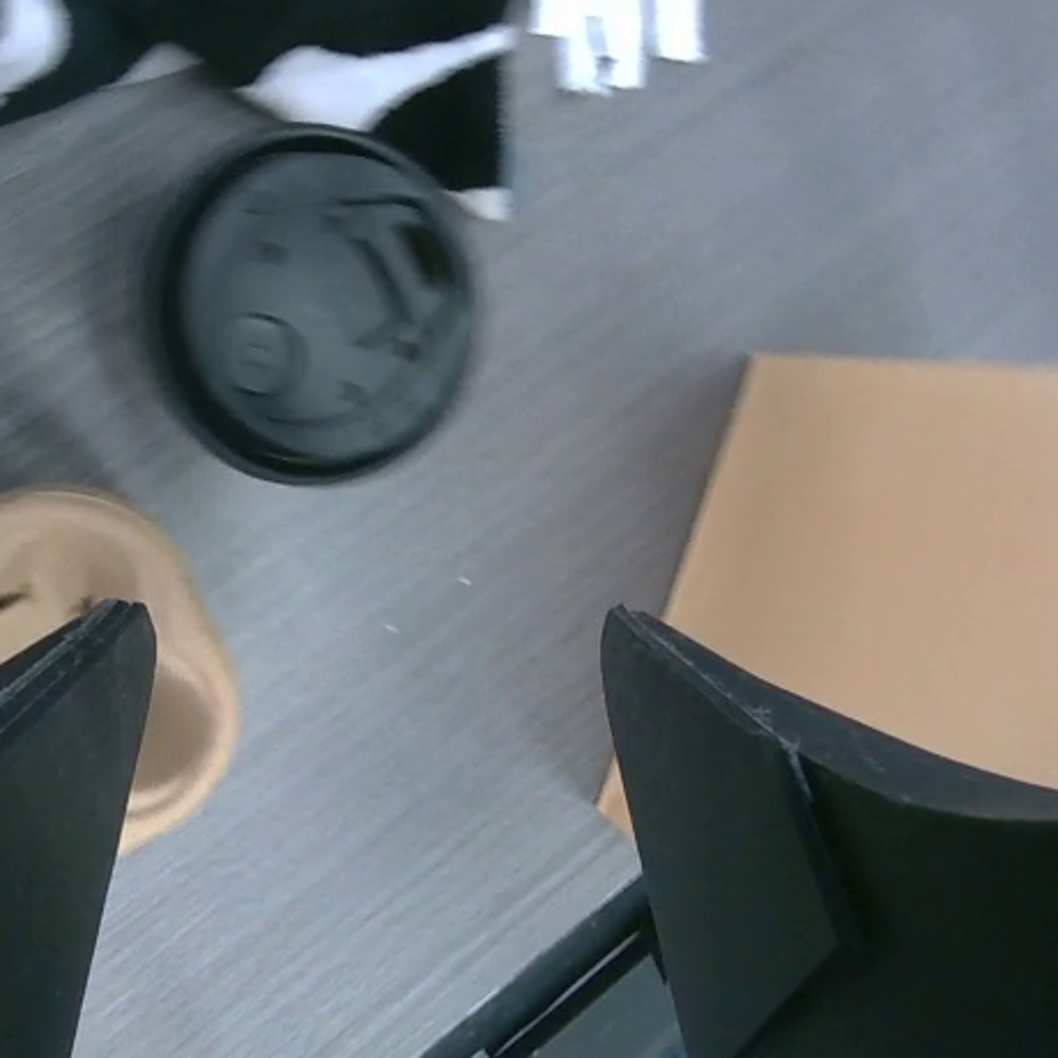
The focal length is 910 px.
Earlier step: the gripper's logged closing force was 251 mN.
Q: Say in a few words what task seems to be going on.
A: Picking up or sorting tabletop objects
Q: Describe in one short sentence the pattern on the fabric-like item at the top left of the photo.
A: It has a bold pattern of black and white patches.
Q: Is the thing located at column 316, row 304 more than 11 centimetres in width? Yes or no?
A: No.
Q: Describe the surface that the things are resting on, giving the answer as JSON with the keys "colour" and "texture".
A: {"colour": "grey", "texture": "fine streaks"}
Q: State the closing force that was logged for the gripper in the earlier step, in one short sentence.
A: The logged closing force was 251 mN.
